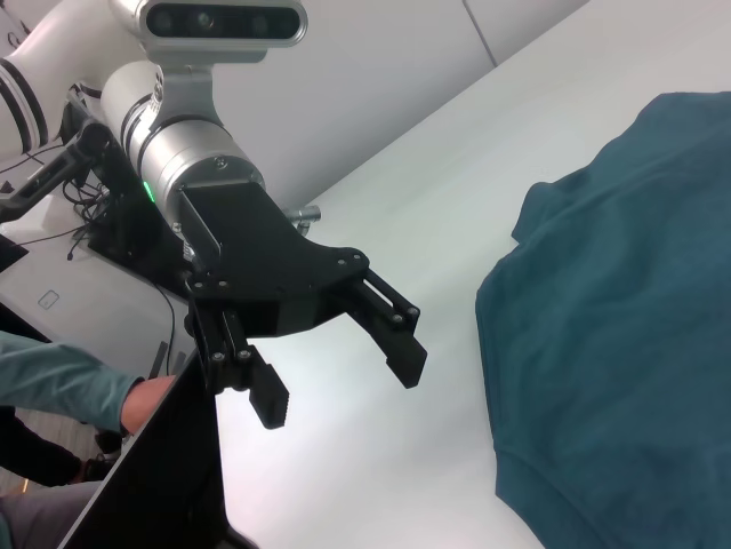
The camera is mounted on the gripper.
nearer the camera, the shirt at 617,342 or pixel 538,105 - the shirt at 617,342
nearer the camera, pixel 295,345 or pixel 617,32 - pixel 295,345
nearer the camera, pixel 470,132 or pixel 58,335 - pixel 470,132
pixel 576,232 distance from viewpoint - 18.2 in
pixel 683,119 depth - 19.8 in
